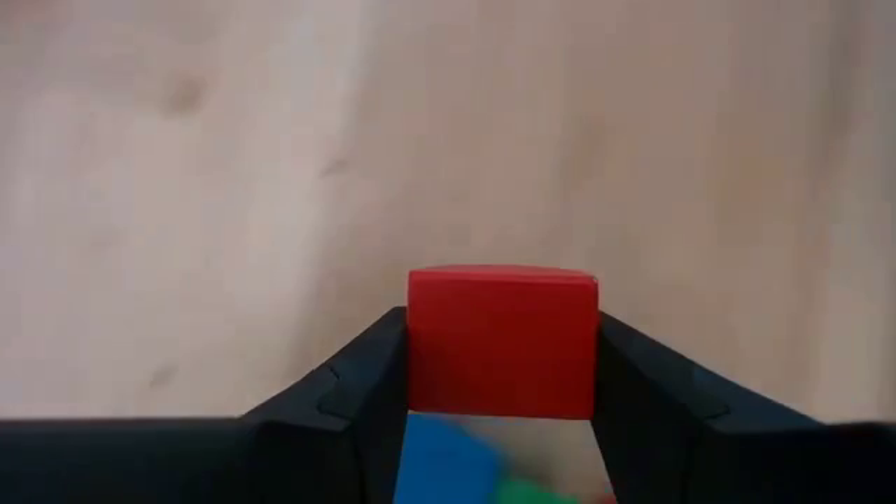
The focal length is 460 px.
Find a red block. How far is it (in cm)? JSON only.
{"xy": [501, 319], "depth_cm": 8.8}
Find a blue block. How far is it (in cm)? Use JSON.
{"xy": [450, 473], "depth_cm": 15.2}
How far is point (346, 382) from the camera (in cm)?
7.0
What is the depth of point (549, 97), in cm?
16.9
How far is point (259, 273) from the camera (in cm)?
14.9
